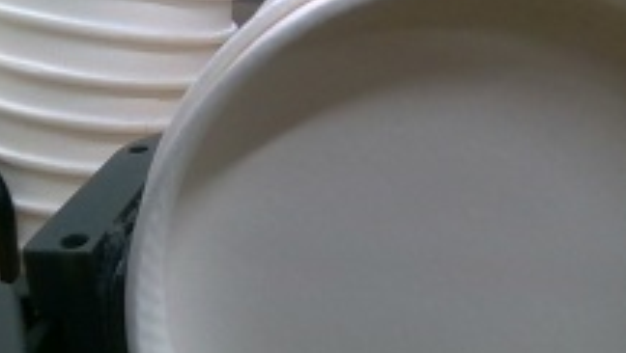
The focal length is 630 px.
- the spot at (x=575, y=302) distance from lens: 0.071 m.
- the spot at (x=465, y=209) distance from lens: 0.071 m.
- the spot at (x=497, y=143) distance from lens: 0.069 m.
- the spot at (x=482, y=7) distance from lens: 0.065 m.
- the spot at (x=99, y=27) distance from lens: 0.175 m.
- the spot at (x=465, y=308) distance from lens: 0.072 m.
